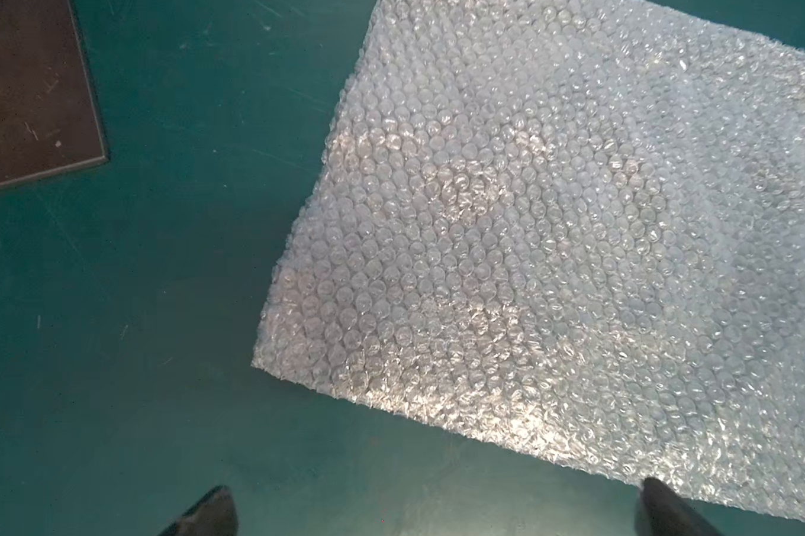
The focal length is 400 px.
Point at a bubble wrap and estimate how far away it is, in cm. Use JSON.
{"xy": [604, 260], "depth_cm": 23.2}
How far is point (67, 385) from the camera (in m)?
0.191
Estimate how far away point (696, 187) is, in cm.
25.3
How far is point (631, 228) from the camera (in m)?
0.240
